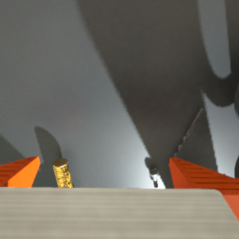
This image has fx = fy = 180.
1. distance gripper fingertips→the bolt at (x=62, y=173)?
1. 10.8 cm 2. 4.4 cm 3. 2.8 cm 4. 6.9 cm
2.
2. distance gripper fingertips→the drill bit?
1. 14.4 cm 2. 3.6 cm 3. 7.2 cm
3.
